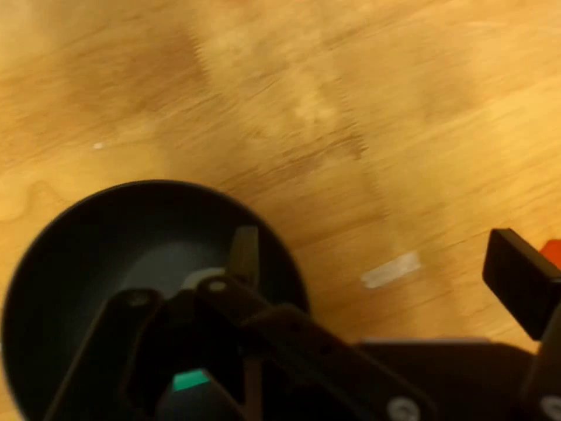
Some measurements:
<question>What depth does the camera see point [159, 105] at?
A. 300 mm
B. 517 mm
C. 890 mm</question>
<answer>A</answer>
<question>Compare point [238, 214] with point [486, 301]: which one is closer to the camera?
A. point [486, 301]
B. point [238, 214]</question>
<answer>B</answer>
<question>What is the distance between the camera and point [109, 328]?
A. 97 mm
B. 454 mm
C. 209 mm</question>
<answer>A</answer>
